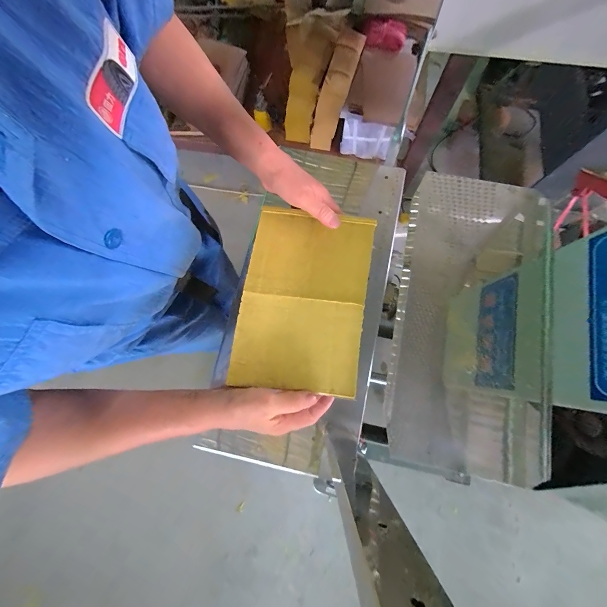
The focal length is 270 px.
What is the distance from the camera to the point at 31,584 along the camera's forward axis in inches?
46.09

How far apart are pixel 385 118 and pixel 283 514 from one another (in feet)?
4.687

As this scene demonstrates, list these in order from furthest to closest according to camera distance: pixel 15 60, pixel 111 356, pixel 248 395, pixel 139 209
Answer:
pixel 111 356, pixel 248 395, pixel 139 209, pixel 15 60

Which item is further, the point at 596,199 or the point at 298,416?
the point at 596,199

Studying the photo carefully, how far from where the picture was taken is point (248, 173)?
1320 mm

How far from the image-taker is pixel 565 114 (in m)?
1.110

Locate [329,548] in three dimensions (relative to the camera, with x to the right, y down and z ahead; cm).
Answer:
(9.2, 86.9, 97.6)

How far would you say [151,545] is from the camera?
4.456ft

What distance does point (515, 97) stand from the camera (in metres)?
1.217

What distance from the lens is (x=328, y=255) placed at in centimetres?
38.2

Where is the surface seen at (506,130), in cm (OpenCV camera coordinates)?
(98.9, -84.3, 133.7)

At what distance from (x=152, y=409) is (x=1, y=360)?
157 millimetres

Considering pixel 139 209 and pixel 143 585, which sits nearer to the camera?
pixel 139 209

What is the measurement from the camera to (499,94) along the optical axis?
1.254 meters

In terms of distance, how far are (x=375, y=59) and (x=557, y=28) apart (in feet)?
1.784

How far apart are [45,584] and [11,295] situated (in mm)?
1826

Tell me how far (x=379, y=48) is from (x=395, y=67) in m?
0.078

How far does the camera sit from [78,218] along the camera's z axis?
18.8 centimetres

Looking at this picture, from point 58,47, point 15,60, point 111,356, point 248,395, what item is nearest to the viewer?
point 15,60

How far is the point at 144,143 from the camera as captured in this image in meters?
0.220

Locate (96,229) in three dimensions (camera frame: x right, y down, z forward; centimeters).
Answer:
(-15.3, -5.5, 20.4)

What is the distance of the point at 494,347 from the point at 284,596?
114.1 centimetres

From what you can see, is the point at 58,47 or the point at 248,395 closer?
the point at 58,47
